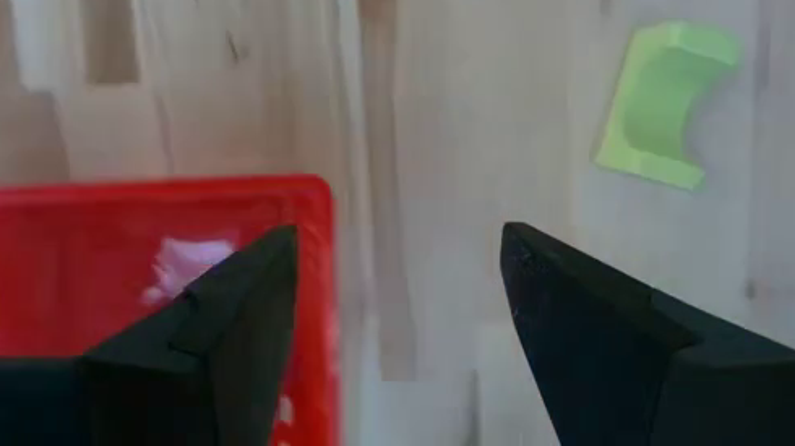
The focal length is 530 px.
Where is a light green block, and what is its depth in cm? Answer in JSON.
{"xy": [664, 102], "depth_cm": 22.7}
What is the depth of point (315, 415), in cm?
22.2
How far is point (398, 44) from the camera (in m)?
0.217
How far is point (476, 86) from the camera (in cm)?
22.3
